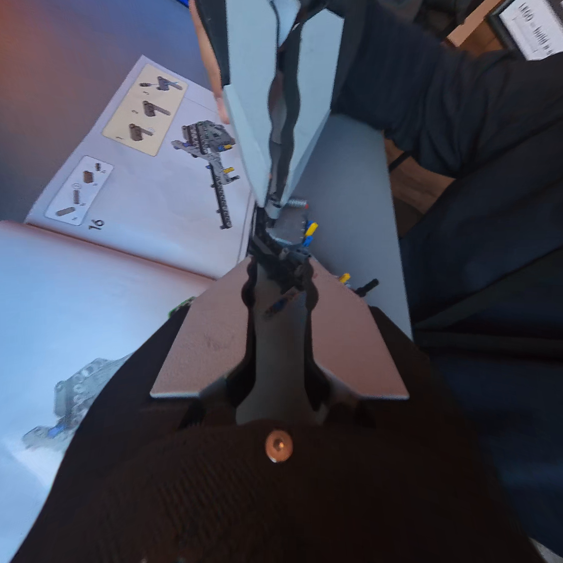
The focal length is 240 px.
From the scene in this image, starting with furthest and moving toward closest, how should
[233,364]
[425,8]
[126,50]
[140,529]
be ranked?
[425,8] > [126,50] > [233,364] > [140,529]

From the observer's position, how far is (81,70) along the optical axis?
0.604ft

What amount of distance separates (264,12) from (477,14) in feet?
17.984

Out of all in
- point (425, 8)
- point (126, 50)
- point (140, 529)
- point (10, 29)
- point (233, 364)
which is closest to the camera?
point (140, 529)

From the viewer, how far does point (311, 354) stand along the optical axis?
7.4cm

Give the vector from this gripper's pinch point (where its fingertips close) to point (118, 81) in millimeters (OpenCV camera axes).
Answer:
(-134, -150, 43)

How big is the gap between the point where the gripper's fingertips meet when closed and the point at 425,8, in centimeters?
118.7

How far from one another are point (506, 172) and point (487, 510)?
0.312 metres

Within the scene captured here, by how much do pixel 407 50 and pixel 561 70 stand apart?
5.88 inches

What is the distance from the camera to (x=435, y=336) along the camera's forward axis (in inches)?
10.11

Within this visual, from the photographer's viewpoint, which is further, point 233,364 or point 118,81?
point 118,81

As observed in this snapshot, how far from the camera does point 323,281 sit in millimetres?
109

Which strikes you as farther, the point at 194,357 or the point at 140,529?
the point at 194,357

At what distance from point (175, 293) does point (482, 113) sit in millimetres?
372

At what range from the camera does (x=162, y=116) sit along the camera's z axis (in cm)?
20.2

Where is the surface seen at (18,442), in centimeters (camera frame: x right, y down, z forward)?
(-11.7, 7.2, 10.5)

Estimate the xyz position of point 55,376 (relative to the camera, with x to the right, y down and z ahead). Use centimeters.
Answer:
(-10.9, 4.6, 11.3)

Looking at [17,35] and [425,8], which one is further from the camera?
[425,8]

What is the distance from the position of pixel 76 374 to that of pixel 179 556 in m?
0.116

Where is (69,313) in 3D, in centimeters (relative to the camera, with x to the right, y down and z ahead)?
(-10.7, 1.6, 12.0)

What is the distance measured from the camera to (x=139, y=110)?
19.4cm

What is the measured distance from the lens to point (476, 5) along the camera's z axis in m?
0.741

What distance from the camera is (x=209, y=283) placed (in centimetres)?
15.8

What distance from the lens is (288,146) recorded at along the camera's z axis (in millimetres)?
145

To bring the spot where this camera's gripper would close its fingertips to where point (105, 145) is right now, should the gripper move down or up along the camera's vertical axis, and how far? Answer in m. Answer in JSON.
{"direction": "up", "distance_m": 0.084}

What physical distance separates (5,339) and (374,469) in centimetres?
16.1

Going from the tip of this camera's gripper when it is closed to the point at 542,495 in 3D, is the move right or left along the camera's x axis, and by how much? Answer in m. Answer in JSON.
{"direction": "right", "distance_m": 0.200}
